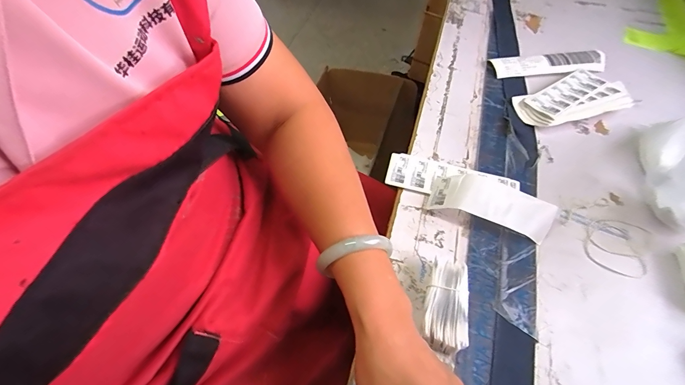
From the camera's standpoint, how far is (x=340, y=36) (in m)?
1.866

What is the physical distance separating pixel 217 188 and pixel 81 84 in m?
0.146

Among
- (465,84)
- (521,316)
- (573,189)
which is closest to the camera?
(521,316)

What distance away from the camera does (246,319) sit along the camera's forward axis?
11.08 inches

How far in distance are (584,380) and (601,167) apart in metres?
0.275

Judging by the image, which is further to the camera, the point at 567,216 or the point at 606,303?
the point at 567,216

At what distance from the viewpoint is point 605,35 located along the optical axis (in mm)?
663

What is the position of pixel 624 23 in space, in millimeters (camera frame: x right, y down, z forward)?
(587, -352, 663)

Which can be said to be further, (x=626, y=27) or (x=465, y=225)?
(x=626, y=27)

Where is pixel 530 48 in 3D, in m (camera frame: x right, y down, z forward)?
(0.377, -0.290, 0.639)

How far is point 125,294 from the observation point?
18.0 centimetres

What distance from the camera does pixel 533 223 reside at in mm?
360

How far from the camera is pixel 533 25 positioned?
0.626 meters

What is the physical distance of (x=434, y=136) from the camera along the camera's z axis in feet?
1.506

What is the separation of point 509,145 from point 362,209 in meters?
0.274

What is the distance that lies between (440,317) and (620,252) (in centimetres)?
23.9

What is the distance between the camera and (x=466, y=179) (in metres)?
0.386

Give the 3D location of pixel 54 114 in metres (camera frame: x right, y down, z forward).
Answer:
(-0.140, -0.038, 0.154)

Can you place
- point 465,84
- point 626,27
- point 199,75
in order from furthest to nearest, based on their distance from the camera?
point 626,27 → point 465,84 → point 199,75

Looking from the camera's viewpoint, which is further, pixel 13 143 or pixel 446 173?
pixel 446 173

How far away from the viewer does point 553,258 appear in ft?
1.161

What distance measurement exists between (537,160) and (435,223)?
0.596ft

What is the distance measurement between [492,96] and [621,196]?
0.218 metres
